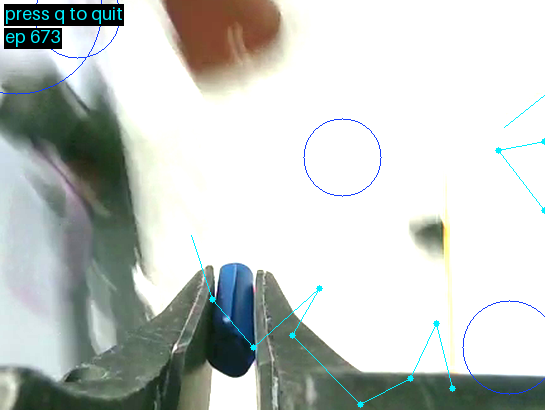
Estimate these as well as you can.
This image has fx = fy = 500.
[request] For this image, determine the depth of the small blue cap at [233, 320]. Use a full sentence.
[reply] Measured from the camera, the small blue cap at [233, 320] is 12.1 cm away.
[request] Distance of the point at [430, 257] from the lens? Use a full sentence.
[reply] The z-distance from the camera to the point at [430, 257] is 36.2 cm.
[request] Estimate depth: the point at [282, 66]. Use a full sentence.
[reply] The point at [282, 66] is at a depth of 48.8 cm.
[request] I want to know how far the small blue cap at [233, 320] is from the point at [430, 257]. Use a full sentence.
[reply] The 3D distance between the small blue cap at [233, 320] and the point at [430, 257] comes to 27.1 cm.
